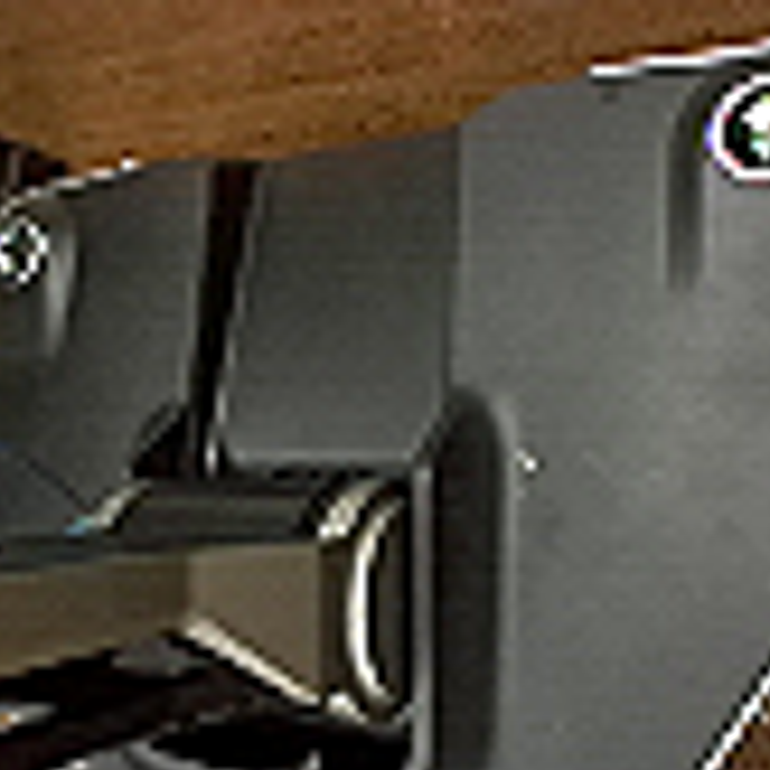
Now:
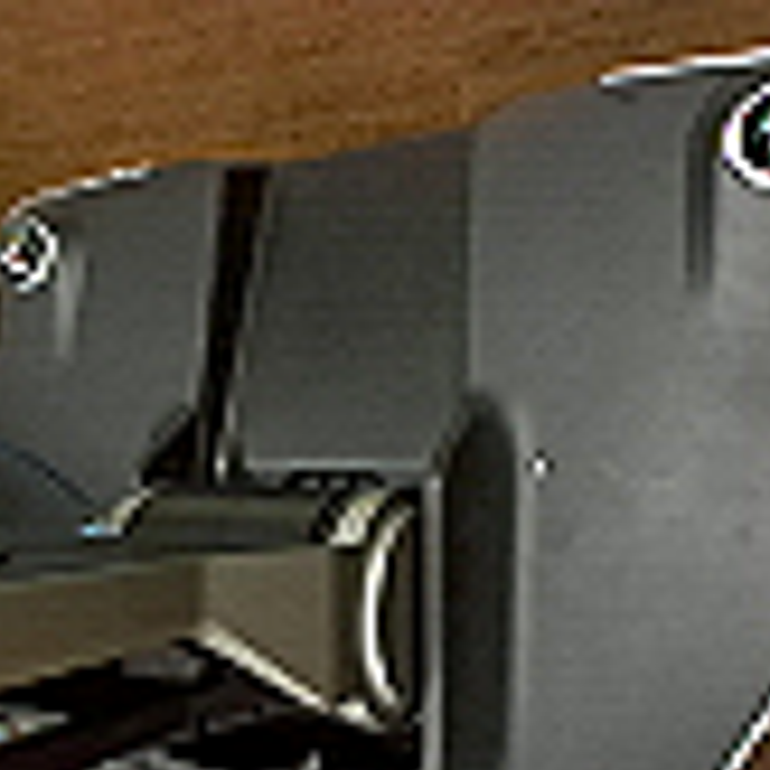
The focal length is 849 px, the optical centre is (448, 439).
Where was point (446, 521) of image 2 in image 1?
[435, 513]
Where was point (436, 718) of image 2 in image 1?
[426, 709]
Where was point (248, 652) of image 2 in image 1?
[232, 644]
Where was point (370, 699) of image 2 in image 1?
[359, 691]
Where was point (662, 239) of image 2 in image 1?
[647, 235]
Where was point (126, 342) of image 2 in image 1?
[117, 339]
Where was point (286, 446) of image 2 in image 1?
[276, 438]
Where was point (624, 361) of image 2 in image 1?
[610, 356]
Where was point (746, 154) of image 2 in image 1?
[728, 149]
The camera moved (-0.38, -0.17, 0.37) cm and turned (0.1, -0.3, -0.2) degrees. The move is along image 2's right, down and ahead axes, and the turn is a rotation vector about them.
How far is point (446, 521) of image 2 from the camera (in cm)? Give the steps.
Match in image 1: (435, 513)
Lens distortion: small
Without the rotation = (435, 513) rotated by (-0.1, 0.3, 0.2) degrees = (439, 514)
Shift in x = 439 − 446 = -7 px, too small to triangulate
Estimated depth ≈ 43.9 cm
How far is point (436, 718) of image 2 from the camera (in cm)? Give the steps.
Match in image 1: (426, 709)
Lens distortion: small
Without the rotation = (426, 709) rotated by (-0.1, 0.3, 0.2) degrees = (429, 711)
Shift in x = 429 − 436 = -7 px, too small to triangulate
Estimated depth ≈ 42.8 cm
